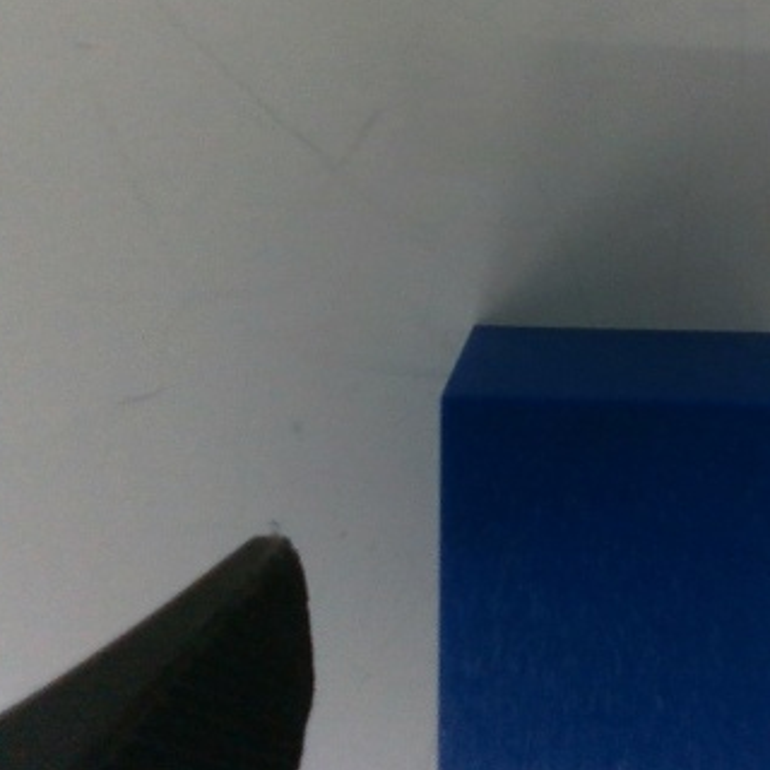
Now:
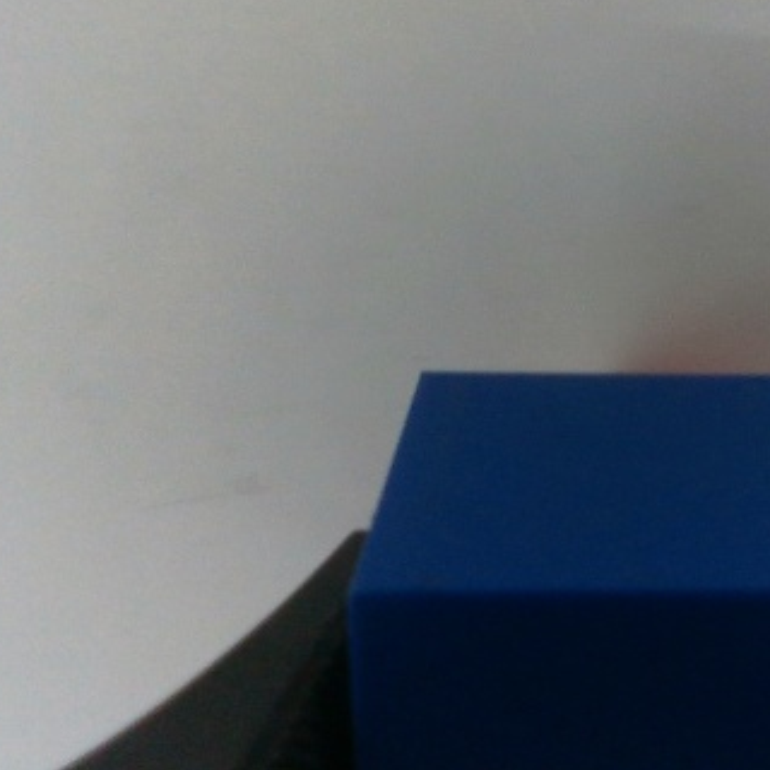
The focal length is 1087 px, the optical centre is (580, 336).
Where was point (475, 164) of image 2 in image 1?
out of view
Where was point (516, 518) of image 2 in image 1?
moved
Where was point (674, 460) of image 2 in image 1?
moved
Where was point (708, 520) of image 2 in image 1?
moved
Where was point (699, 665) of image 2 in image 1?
moved
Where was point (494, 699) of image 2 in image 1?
moved
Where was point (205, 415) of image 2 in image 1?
out of view
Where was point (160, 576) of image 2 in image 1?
out of view
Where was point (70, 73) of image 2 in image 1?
out of view
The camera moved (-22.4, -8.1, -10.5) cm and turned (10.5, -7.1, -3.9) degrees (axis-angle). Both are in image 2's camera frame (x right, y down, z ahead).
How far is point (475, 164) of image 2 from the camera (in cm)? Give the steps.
Match in image 1: out of view, so can't triangulate
Estimated depth ~ 29.9 cm
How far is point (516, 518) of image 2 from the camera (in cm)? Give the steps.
Match in image 1: it moved, so can't triangulate
Estimated depth ~ 12.0 cm
